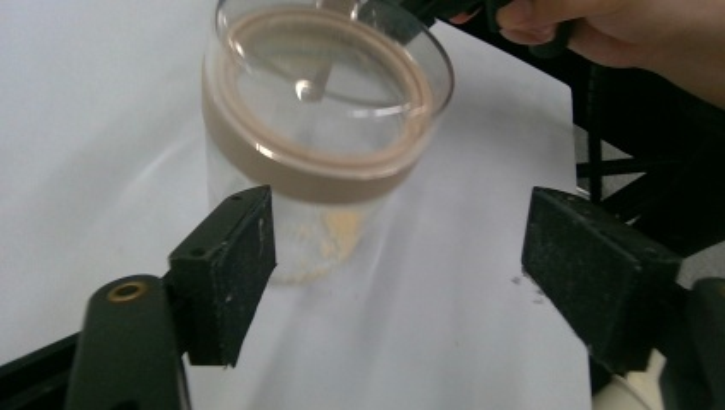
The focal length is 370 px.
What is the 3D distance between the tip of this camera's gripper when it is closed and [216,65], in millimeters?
70

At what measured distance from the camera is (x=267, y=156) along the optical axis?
105 millimetres

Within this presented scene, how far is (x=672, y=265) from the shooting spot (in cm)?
6.8

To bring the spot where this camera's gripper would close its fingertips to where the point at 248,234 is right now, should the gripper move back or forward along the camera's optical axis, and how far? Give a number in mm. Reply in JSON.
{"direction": "back", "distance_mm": 31}

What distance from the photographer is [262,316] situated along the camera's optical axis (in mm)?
170

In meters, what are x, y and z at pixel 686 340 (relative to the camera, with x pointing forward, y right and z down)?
(0.065, 0.057, 0.024)

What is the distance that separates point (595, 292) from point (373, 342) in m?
0.121

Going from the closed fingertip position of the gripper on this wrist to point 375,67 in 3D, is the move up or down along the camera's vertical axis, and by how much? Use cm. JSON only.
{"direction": "up", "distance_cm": 5.7}

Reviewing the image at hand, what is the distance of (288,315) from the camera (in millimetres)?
174

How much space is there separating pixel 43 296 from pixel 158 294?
0.127 meters

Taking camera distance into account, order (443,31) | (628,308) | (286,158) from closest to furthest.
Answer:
(628,308) < (286,158) < (443,31)

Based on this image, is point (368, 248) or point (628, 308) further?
point (368, 248)

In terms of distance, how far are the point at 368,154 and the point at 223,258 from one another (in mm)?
59

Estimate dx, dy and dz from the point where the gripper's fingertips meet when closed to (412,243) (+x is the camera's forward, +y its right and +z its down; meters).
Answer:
(0.105, 0.019, 0.020)

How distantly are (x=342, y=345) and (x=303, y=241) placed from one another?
0.182 ft

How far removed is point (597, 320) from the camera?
7.8 cm

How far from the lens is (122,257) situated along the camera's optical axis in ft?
0.540

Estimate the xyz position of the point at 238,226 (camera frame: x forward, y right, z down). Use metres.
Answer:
(0.077, -0.026, 0.004)

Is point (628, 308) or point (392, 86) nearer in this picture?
point (628, 308)

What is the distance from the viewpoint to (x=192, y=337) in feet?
0.230

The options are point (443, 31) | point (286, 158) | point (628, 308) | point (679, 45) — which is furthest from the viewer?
point (443, 31)

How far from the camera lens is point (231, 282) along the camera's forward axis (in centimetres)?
7.3

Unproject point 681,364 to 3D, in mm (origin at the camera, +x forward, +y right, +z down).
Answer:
(65, 56, 28)

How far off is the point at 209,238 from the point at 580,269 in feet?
0.262

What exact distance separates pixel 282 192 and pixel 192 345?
0.052 metres

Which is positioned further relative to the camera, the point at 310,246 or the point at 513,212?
the point at 513,212

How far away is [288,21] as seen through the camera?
137 millimetres
